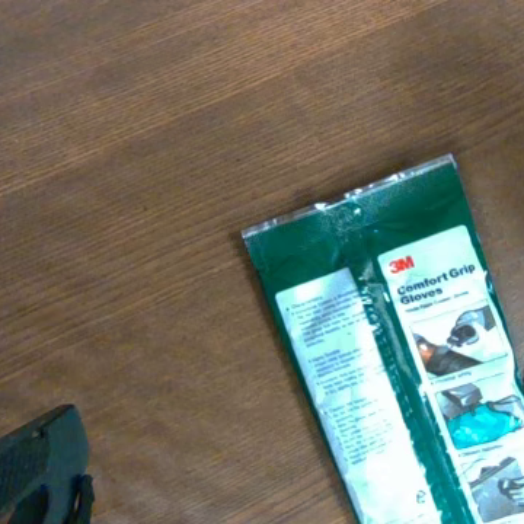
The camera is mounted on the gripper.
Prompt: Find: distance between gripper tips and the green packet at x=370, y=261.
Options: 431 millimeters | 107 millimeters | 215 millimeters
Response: 215 millimeters

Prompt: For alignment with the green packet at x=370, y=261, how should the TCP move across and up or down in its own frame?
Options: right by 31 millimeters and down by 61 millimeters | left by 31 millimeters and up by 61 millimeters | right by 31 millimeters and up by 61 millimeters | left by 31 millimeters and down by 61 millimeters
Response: right by 31 millimeters and down by 61 millimeters

